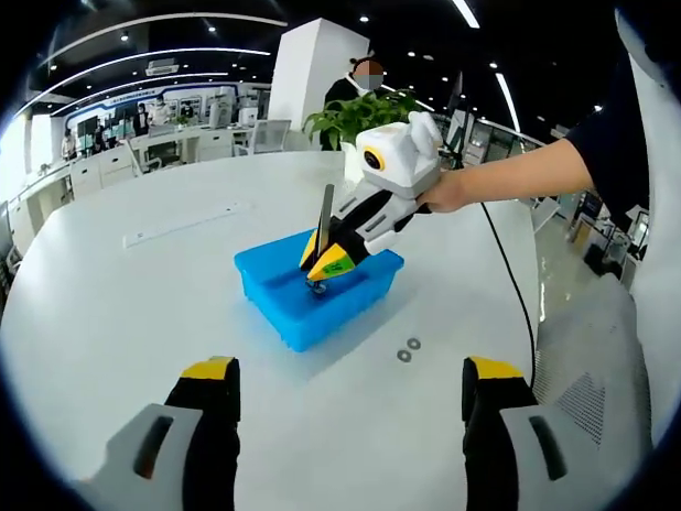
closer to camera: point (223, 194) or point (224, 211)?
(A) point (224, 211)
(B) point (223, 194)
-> (A)
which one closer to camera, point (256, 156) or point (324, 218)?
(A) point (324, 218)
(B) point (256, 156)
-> (A)
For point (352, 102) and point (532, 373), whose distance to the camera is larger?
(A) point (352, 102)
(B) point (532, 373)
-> (A)
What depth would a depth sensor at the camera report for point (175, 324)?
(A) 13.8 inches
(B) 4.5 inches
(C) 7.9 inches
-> (C)
